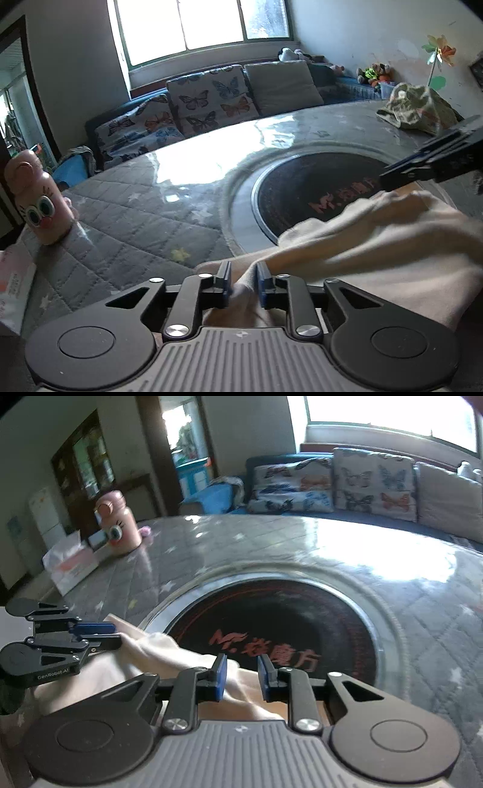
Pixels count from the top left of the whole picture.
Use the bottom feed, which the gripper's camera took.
Report the depth value at the pink cartoon bottle near (118, 528).
A) 0.434 metres B) 0.150 metres C) 0.088 metres D) 0.255 metres

A

Range to the tissue box near (72, 565)?
A) 0.403 metres B) 1.550 metres C) 0.790 metres D) 0.206 metres

A

I'd like the distance from the camera to the spot at pixel (228, 438).
A) 5.155 metres B) 1.622 metres C) 0.910 metres D) 2.892 metres

B

camera to the spot at pixel (149, 551) distance pls
A) 0.460 metres B) 0.858 metres

A

What's the distance between the spot at pixel (228, 438) and the tissue box near (72, 565)?
A) 0.623 metres B) 1.083 metres C) 3.270 metres D) 1.882 metres

D

Does the garment near (151, 652) sit beyond the 0.38 metres mark from the camera?
A) Yes B) No

B

Answer this for the image: the spot at pixel (92, 599) closer to the camera than the spot at pixel (224, 599)?
A) Yes B) No

B

Find the depth of the spot at pixel (229, 659).
A) 0.047 metres B) 0.219 metres C) 0.101 metres

B

